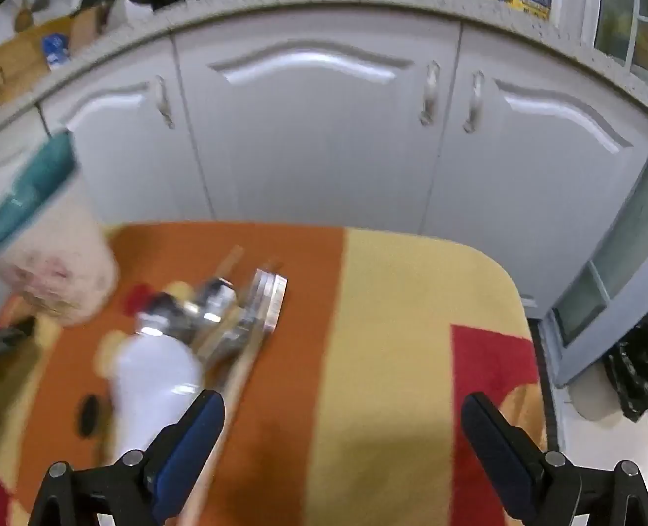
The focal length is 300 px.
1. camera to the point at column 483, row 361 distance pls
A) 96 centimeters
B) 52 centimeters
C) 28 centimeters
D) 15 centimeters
D) 15 centimeters
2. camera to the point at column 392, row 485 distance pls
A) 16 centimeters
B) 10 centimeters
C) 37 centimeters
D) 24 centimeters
B) 10 centimeters
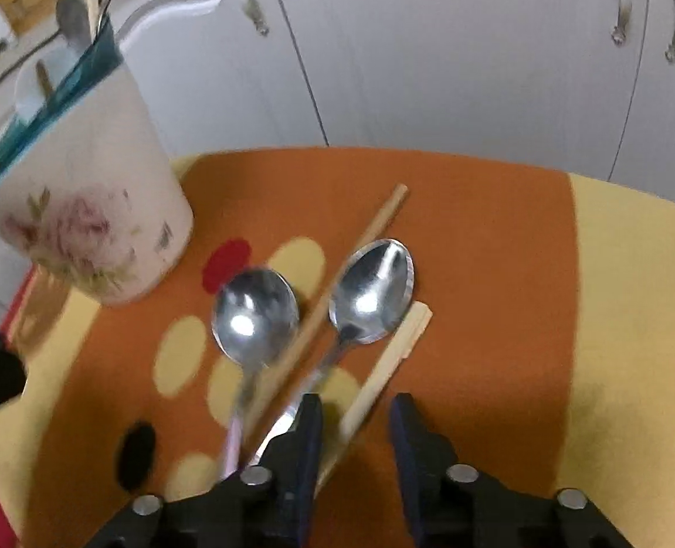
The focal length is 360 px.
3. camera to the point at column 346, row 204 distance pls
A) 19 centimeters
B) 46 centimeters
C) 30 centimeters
A) 19 centimeters
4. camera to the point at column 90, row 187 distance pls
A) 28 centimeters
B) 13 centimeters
B) 13 centimeters
